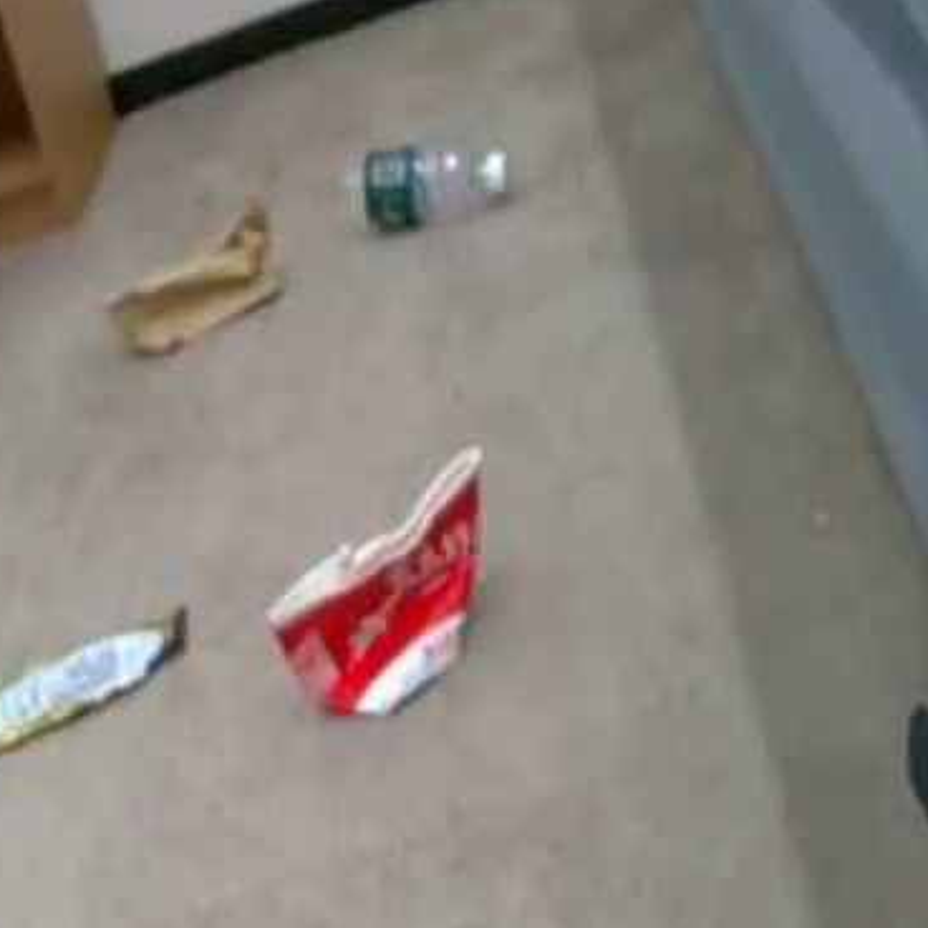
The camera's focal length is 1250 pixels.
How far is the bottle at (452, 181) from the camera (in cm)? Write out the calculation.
Real size ≈ 15.4 cm
Edges: (358, 195), (508, 173)
Apparent size = √((508 − 358)² + (195 − 173)²) = 152 px
Distance from the camera = focal length × real size ÷ apparent size = 1250 × 15.4 ÷ 152 = 126.6 cm
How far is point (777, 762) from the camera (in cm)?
69.1
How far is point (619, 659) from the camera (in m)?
0.787
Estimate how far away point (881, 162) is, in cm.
61.4
